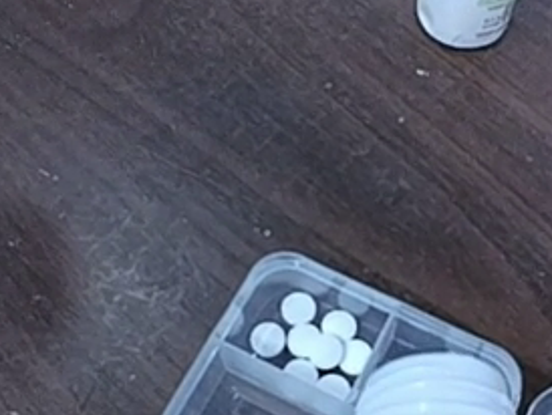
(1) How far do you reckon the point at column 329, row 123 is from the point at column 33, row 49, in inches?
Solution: Just about 4.1 inches.
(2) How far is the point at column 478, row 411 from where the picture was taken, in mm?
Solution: Looks like 91 millimetres.
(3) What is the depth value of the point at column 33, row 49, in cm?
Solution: Roughly 21.9 centimetres.
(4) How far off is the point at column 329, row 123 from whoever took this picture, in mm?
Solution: The camera is 193 millimetres from the point at column 329, row 123.
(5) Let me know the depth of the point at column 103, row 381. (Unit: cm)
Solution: Its depth is about 15.7 centimetres.
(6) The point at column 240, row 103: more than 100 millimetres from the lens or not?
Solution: Yes
